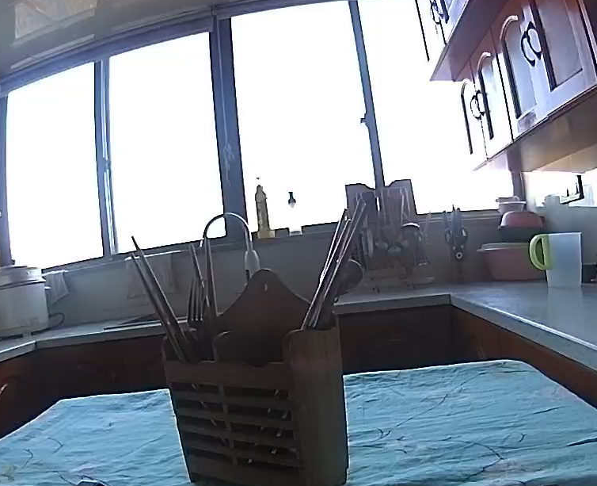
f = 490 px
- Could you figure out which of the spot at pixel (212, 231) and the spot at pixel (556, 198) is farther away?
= spot at pixel (212, 231)
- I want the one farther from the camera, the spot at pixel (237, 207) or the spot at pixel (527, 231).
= spot at pixel (237, 207)
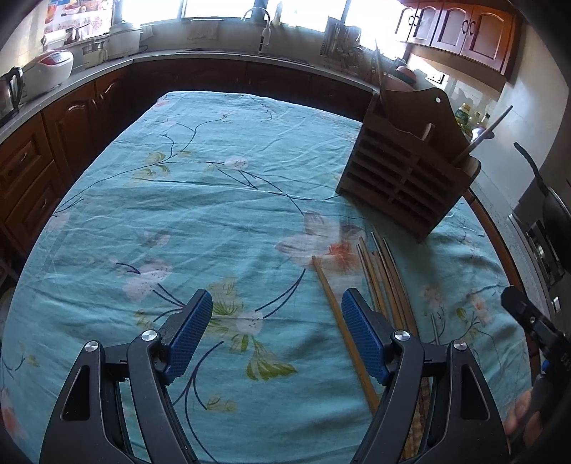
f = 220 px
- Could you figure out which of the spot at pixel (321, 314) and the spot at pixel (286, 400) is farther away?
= spot at pixel (321, 314)
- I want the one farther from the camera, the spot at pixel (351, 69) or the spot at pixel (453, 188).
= spot at pixel (351, 69)
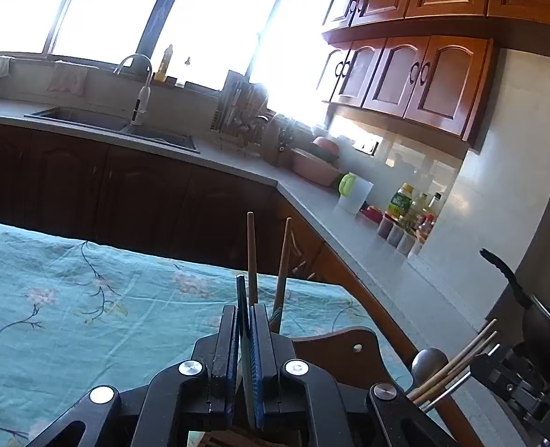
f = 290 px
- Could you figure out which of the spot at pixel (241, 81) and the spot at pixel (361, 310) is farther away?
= spot at pixel (241, 81)
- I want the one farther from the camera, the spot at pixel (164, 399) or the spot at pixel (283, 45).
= spot at pixel (283, 45)
